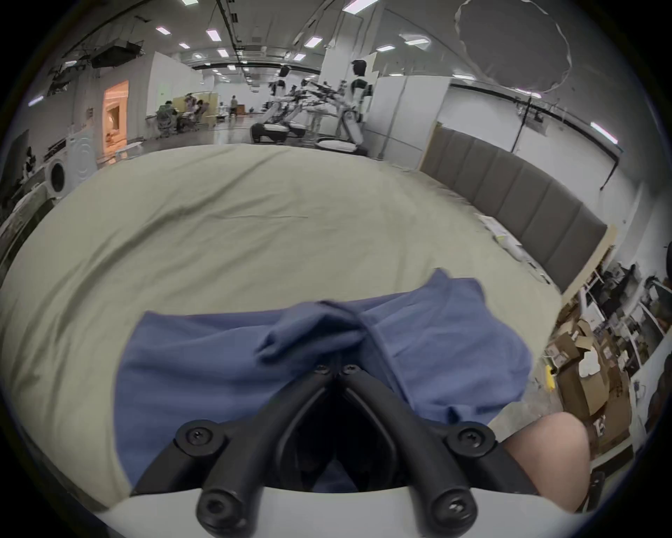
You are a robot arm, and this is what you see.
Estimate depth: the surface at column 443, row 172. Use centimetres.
97.7cm
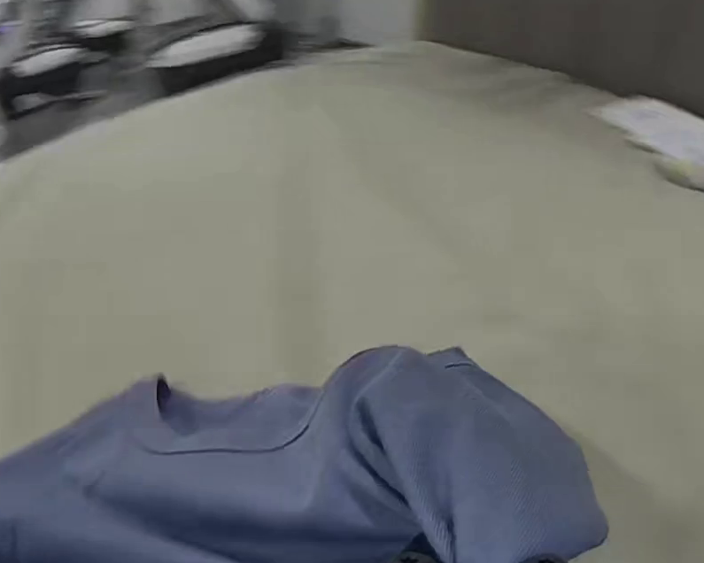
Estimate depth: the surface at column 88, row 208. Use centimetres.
53.7cm
